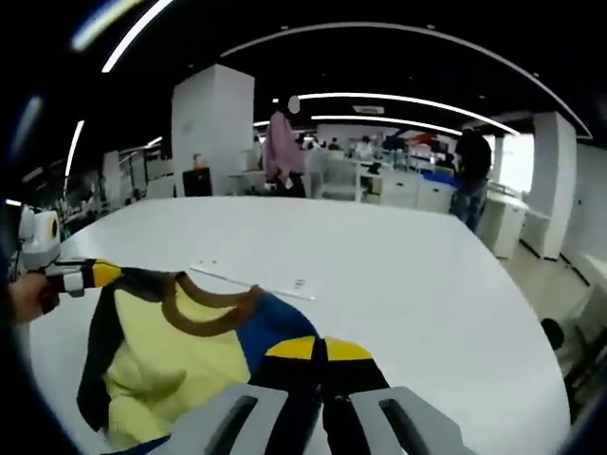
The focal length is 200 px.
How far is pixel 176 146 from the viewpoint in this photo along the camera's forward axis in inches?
95.71

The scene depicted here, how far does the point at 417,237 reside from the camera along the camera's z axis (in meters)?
0.458

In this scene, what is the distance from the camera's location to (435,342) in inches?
7.96

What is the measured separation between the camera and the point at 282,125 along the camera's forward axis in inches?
58.26

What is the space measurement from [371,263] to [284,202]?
1.554ft

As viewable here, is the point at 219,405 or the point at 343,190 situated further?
the point at 343,190

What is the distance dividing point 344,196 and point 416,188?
0.766 m

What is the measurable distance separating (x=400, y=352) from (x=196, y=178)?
2.737 m

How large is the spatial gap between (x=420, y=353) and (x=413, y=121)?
557.9cm

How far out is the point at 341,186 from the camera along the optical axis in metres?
2.074

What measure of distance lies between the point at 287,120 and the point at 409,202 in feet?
4.647

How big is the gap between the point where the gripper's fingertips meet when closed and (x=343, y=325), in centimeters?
13.3

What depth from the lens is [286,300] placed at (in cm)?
29.3

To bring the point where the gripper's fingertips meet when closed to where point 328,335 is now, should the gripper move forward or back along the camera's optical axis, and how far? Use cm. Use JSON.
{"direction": "forward", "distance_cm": 10.6}

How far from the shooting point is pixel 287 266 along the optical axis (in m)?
0.370

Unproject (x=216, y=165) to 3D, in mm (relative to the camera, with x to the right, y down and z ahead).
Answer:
(-1380, -1121, 2471)

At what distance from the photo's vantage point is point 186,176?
84.83 inches

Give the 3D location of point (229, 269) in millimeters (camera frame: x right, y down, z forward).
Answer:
(-161, 49, 362)

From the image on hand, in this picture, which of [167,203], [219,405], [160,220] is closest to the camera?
[219,405]

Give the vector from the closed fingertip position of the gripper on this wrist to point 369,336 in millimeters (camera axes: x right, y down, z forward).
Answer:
(59, 61, 101)

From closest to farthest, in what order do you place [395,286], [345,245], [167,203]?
[395,286] → [345,245] → [167,203]

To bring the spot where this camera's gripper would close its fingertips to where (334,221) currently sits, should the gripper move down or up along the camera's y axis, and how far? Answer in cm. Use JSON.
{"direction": "up", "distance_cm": 11.9}

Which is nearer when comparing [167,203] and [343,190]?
[167,203]

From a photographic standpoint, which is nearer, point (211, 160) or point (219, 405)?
point (219, 405)

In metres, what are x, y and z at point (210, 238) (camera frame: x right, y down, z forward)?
(-0.276, -0.015, 0.486)

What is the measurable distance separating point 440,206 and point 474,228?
0.477m

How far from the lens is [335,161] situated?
1.993 m
